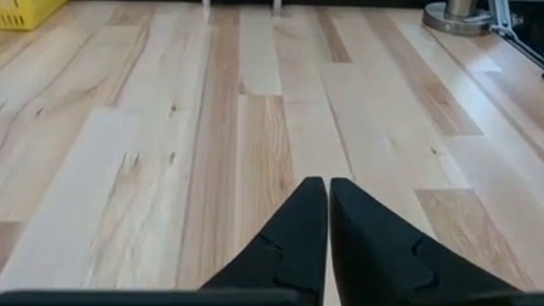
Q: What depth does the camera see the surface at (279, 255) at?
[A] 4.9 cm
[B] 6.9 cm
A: [B]
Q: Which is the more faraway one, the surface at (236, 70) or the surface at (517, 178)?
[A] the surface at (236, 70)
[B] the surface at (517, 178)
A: [A]
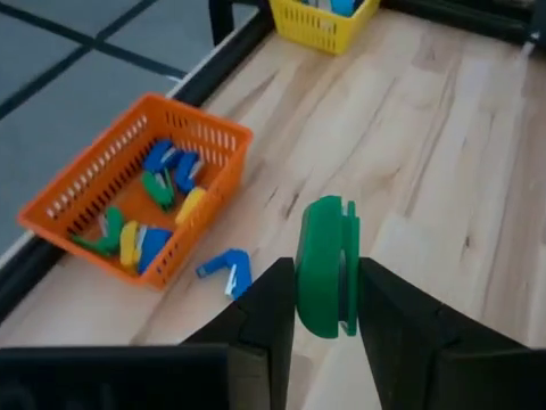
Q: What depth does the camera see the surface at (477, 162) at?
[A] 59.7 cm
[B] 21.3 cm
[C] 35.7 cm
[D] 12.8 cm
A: [C]
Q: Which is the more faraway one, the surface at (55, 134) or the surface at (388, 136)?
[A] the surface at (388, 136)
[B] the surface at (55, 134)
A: [B]
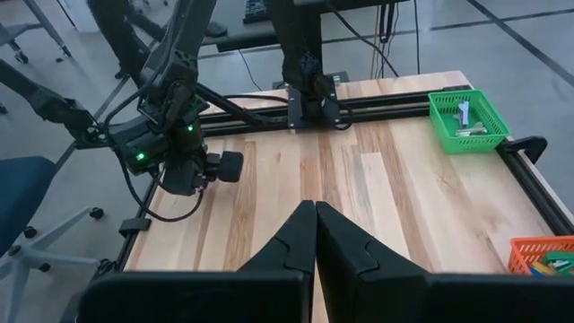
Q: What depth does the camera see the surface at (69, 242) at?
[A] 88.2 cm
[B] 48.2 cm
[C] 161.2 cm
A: [C]
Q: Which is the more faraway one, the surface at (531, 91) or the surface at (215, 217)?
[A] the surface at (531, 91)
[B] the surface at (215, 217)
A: [A]
